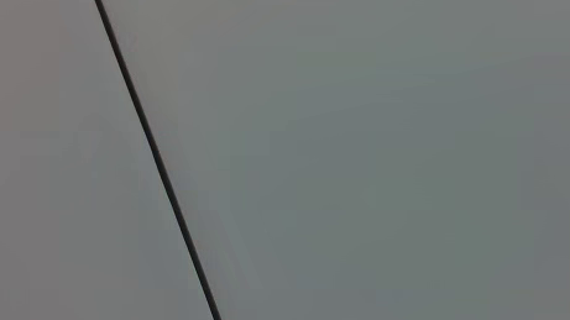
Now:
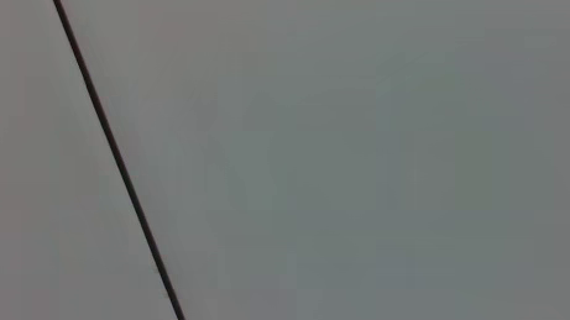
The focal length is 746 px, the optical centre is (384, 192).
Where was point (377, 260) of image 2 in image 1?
[428, 317]
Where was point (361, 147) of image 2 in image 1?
[411, 205]
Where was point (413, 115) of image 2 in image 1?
[461, 173]
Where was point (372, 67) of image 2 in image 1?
[421, 126]
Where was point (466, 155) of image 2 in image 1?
[515, 211]
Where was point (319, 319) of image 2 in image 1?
out of view
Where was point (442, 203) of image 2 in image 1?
[491, 259]
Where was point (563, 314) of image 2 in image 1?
out of view
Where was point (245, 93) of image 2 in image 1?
[299, 153]
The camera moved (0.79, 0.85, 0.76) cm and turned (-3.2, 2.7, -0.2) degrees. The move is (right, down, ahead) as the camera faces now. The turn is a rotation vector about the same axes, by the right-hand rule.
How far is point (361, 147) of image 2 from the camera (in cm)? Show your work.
Same point in image 1: (411, 205)
Lens distortion: small
With the camera's turn undone = (411, 205) rotated by (3.2, -2.7, 0.2) degrees = (376, 163)
Shift in y = 163 - 147 = 16 px
Pixels from centre = 163 - 192 = -29 px
Depth = (focal length × move down - pixels from centre × move ahead) / shift = (746 × 0.85 - (-29) × 0.76) / 16 = (634.1 - (-22.04)) / 16 = 656.14 / 16 = 41.0 cm
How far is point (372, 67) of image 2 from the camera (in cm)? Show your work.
Same point in image 1: (421, 126)
Lens distortion: small
With the camera's turn undone = (421, 126) rotated by (3.2, -2.7, 0.2) degrees = (386, 84)
Shift in y = 84 - 67 = 17 px
Pixels from centre = 84 - 192 = -108 px
Depth = (focal length × move down - pixels from centre × move ahead) / shift = (746 × 0.85 - (-108) × 0.76) / 17 = (634.1 - (-82.08)) / 17 = 716.18 / 17 = 42.1 cm
